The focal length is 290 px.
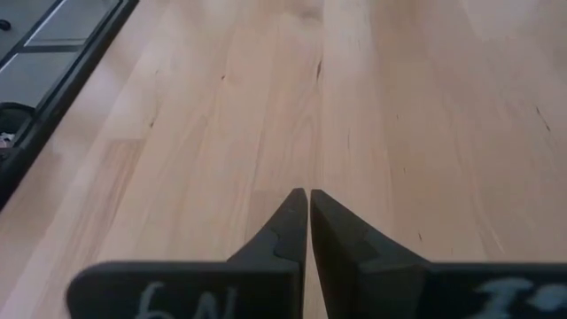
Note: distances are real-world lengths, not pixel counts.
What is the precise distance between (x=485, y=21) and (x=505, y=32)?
2.2 centimetres

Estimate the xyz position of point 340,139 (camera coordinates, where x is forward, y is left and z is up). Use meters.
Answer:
(0.214, -0.042, 0.014)

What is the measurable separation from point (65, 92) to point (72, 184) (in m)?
0.109

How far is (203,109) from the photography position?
0.246 meters

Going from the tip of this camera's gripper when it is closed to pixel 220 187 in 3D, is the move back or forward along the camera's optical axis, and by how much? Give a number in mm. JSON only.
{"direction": "forward", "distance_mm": 94}

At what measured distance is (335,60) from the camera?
0.262 m

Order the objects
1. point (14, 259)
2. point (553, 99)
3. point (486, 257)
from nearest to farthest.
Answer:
point (486, 257), point (14, 259), point (553, 99)

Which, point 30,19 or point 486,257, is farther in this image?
point 30,19

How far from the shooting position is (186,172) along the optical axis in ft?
0.697

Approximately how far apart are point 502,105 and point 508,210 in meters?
0.089

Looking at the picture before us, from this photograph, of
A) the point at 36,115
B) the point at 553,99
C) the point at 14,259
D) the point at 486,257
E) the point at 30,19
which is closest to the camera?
the point at 486,257

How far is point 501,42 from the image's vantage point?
0.833 feet

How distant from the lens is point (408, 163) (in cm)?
19.8

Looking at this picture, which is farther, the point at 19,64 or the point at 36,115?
the point at 19,64

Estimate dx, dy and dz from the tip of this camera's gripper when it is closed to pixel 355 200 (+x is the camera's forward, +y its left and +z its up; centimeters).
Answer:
(7.8, -3.6, -0.8)

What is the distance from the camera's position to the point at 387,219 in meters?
0.179

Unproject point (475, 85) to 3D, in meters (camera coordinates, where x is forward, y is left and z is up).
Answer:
(0.230, -0.154, 0.059)

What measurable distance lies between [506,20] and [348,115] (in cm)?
19.0

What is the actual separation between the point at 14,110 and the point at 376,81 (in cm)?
31.1

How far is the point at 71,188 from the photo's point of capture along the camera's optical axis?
0.706 feet

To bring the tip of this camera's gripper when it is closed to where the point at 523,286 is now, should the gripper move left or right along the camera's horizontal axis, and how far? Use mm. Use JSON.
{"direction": "right", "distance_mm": 19}

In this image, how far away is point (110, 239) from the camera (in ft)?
0.622

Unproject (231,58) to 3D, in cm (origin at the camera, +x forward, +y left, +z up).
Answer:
(27.9, 5.0, 9.6)

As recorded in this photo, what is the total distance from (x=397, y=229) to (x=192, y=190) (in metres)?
0.137

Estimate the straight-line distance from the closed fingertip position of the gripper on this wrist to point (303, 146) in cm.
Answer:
10.9

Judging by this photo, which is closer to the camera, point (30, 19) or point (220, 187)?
point (220, 187)

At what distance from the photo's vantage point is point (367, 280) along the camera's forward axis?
0.055m
